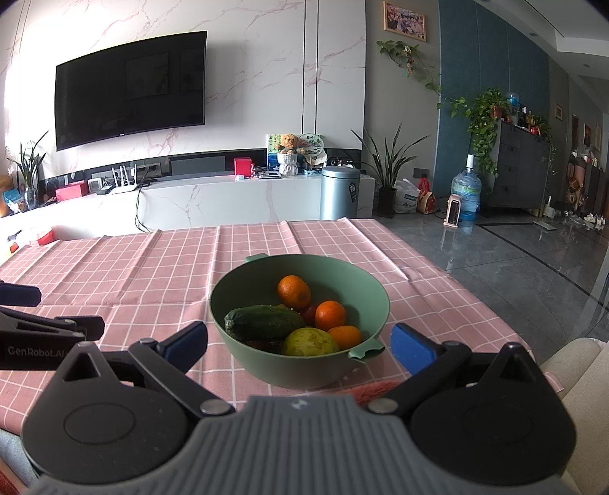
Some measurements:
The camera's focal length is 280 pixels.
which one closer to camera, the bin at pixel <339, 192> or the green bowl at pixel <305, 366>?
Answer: The green bowl sits closer.
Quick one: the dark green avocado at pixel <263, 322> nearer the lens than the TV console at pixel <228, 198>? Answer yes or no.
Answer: yes
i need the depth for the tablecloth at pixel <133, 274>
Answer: Close to 48.6 cm.
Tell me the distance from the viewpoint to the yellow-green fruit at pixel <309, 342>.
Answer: Close to 26.4 cm.
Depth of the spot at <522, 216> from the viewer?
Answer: Roughly 251.7 cm from the viewpoint.
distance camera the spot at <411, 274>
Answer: 51.2 cm or so.
